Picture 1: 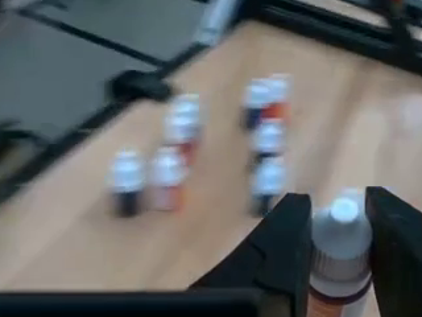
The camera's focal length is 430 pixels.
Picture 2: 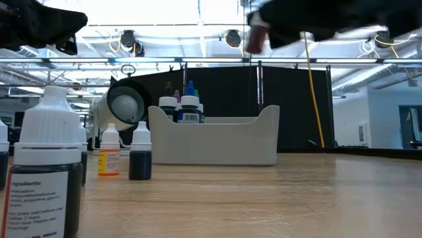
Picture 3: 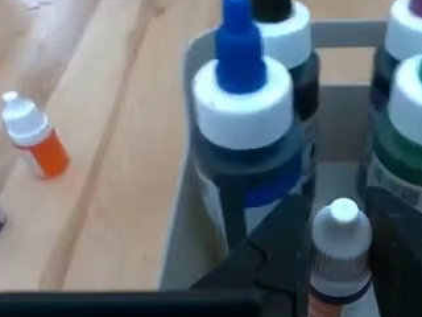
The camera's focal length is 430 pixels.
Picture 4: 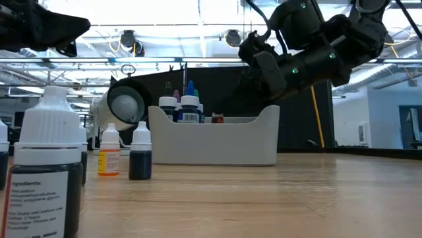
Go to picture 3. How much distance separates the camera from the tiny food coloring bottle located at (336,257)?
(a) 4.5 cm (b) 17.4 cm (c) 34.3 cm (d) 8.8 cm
(d) 8.8 cm
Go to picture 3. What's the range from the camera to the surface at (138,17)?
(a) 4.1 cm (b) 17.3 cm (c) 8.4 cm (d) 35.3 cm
(d) 35.3 cm
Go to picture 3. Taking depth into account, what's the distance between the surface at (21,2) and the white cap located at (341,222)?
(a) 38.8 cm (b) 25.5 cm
(a) 38.8 cm
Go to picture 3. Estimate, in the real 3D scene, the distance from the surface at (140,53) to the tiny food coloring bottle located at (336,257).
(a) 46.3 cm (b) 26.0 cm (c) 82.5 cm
(b) 26.0 cm
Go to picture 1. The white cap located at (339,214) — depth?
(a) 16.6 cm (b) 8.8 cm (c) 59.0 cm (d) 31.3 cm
(b) 8.8 cm
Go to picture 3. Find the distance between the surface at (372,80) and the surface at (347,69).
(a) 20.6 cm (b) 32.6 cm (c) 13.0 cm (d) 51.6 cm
(c) 13.0 cm
